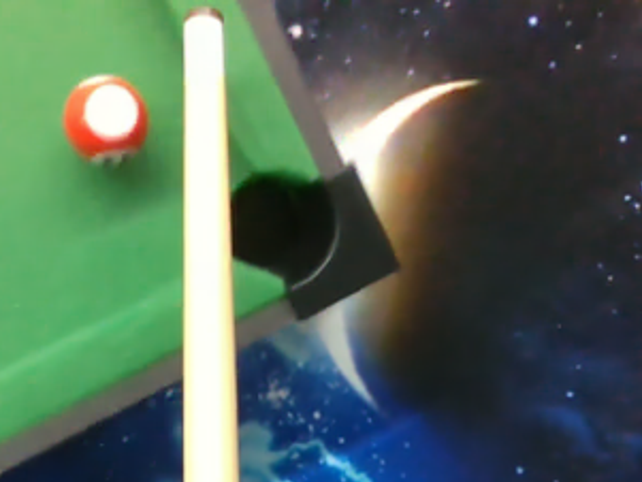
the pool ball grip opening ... 24 mm
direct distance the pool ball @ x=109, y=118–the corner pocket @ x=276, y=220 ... 76 mm
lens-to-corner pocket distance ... 327 mm
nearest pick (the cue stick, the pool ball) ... the cue stick
